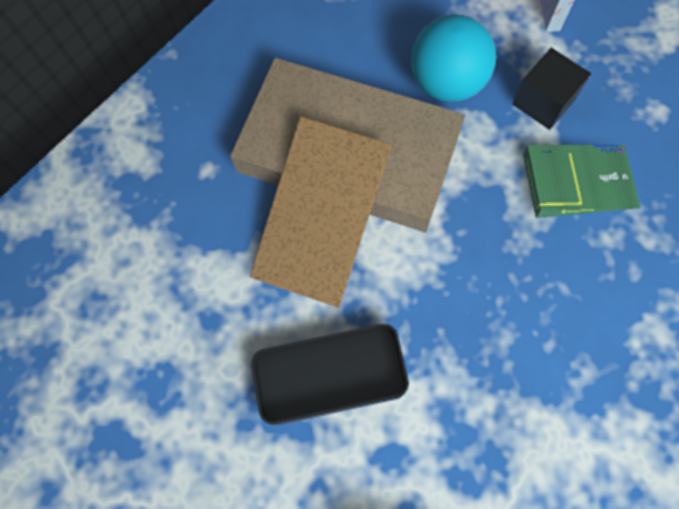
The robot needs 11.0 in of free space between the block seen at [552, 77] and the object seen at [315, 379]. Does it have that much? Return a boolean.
False
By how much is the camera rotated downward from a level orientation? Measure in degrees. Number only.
72
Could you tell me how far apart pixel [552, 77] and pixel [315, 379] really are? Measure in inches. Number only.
9.9
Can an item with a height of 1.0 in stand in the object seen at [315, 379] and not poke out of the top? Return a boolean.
False
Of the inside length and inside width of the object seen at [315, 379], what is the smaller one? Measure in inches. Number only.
1.6
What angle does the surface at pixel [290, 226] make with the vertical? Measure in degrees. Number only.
70
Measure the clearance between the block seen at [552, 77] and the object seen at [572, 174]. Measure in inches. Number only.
0.6
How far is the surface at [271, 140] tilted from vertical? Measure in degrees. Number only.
90
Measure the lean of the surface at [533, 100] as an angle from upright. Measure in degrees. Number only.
0
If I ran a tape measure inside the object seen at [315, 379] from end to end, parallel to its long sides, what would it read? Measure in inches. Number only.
3.4
